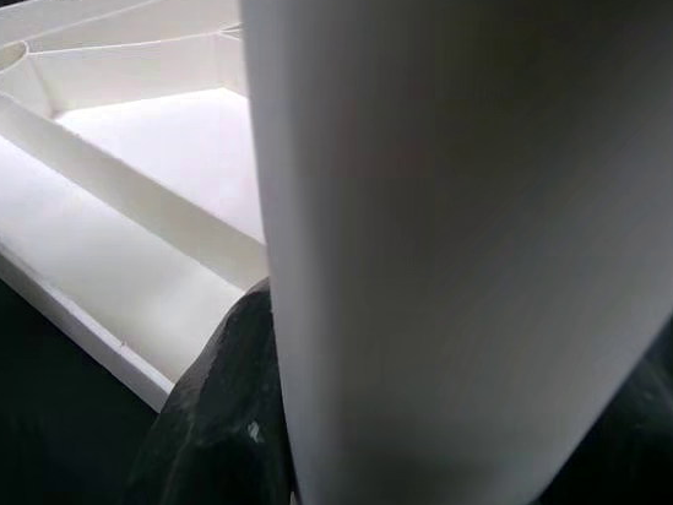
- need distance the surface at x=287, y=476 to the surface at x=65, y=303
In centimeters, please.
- 10.8 centimeters
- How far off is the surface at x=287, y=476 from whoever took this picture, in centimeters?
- 6.5 centimeters
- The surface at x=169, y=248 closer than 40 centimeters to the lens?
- yes
